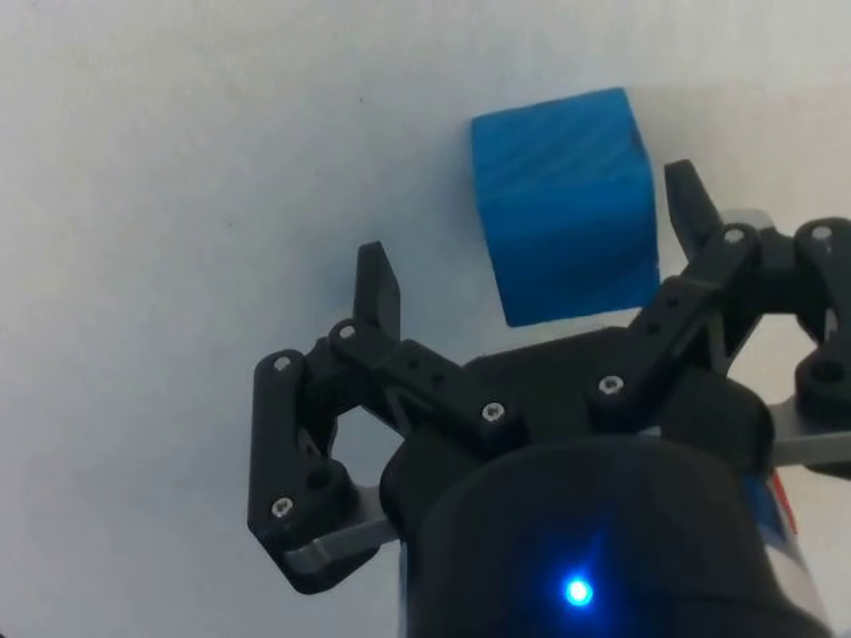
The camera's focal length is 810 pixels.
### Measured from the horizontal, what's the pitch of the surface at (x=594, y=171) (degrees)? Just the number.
86

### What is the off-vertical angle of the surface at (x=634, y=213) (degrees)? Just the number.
86

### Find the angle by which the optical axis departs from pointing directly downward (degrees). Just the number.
41

